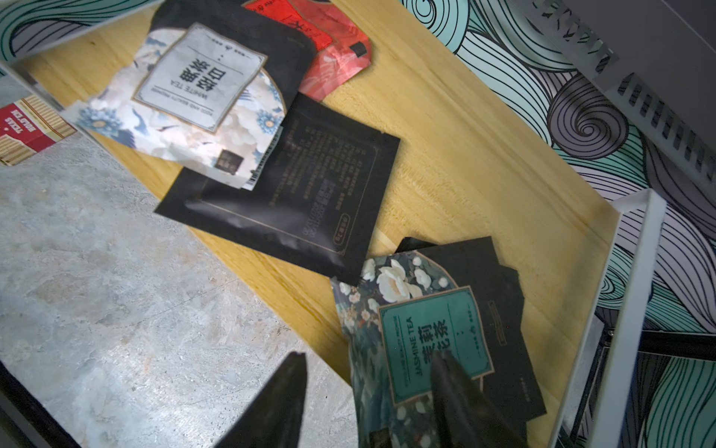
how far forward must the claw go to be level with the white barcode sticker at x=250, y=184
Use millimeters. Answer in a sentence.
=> In the gripper's forward direction, the gap from the tips to the white barcode sticker at x=250, y=184 measures 48 millimeters.
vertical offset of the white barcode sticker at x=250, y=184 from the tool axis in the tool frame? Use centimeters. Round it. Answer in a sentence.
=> The TCP, moving up or down in the gripper's own frame to center on the white barcode sticker at x=250, y=184, needs to go 5 centimeters up.
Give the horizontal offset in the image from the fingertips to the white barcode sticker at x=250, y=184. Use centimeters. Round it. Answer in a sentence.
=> Centering the tool tip on the white barcode sticker at x=250, y=184 calls for a sideways translation of 5 centimeters to the left.
